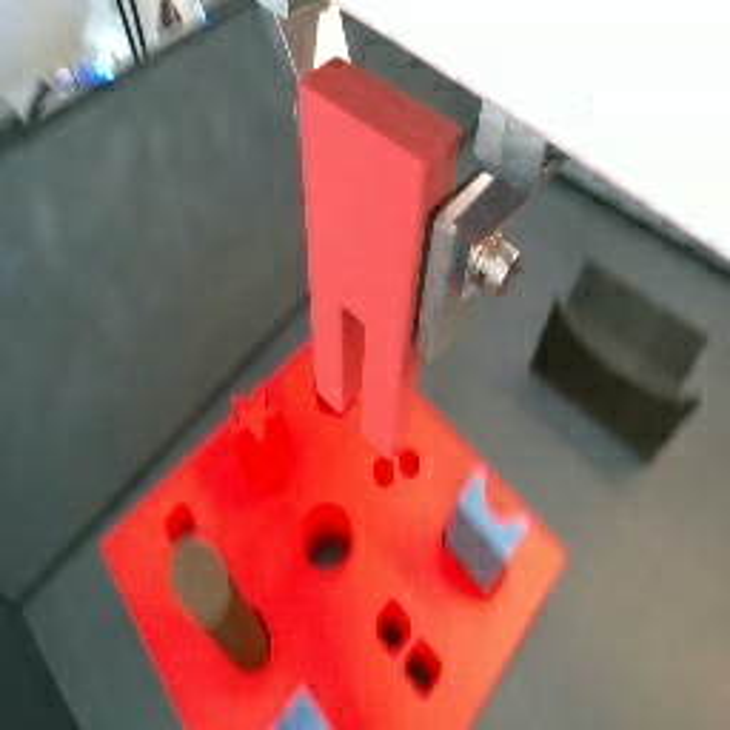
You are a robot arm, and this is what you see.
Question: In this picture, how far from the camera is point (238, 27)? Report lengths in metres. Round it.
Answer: 0.42 m.

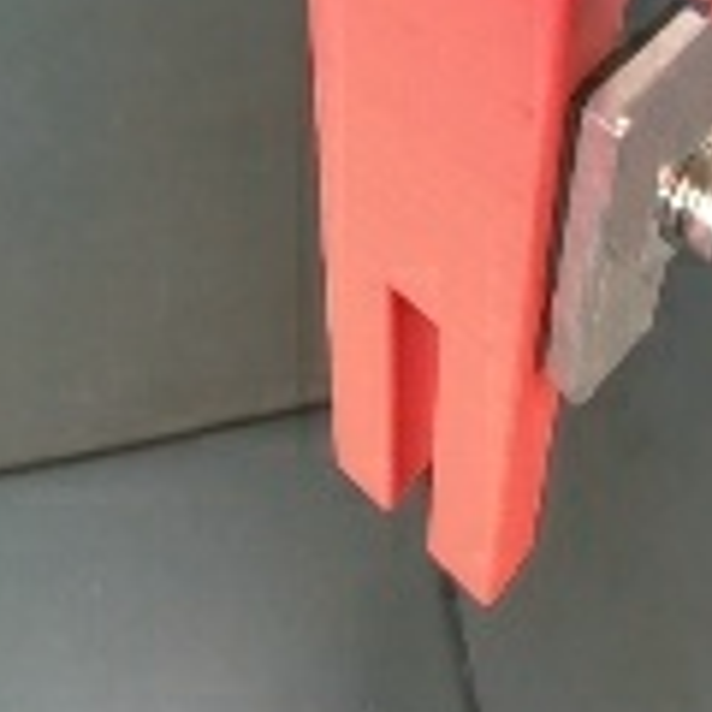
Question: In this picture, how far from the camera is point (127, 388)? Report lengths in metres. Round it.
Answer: 0.39 m.

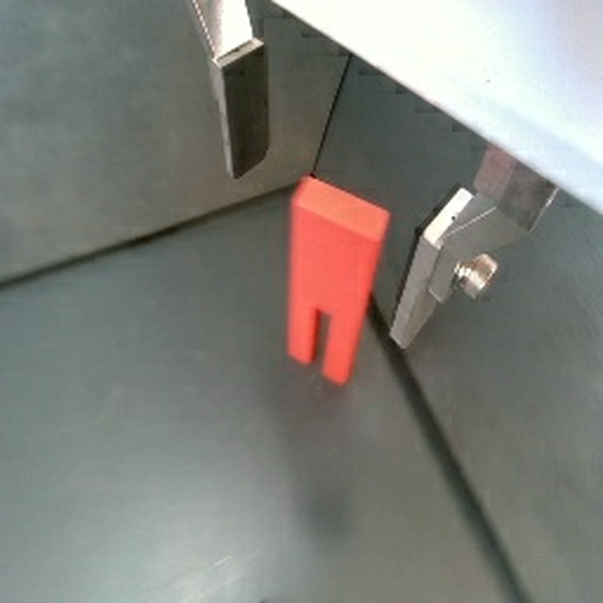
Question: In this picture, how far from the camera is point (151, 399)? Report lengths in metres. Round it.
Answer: 0.23 m.

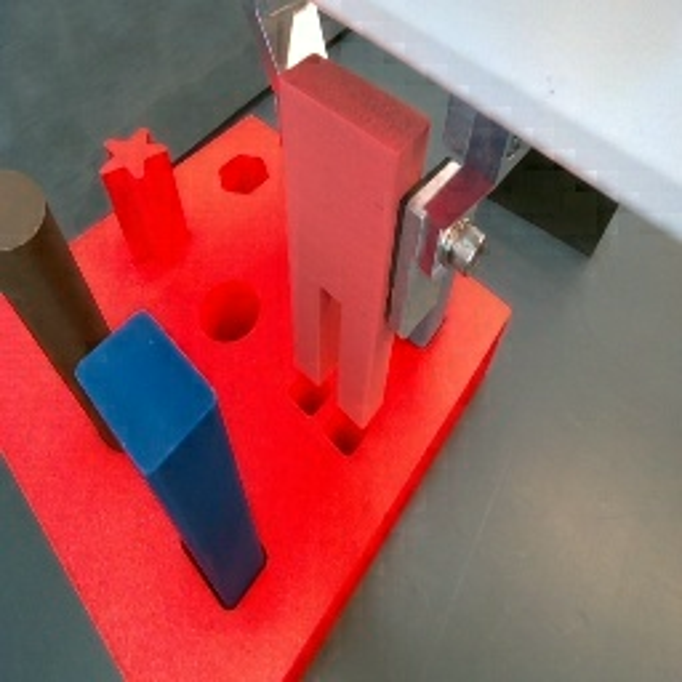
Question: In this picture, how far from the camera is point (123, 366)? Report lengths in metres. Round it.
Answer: 0.10 m.

